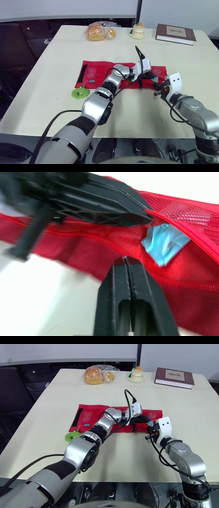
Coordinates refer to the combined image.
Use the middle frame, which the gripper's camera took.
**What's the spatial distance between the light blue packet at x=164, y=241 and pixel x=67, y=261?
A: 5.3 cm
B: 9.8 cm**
B

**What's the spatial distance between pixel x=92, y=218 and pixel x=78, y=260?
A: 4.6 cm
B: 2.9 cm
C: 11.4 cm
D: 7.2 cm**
A

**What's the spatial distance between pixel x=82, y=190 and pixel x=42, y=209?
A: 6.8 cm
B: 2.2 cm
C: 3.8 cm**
C

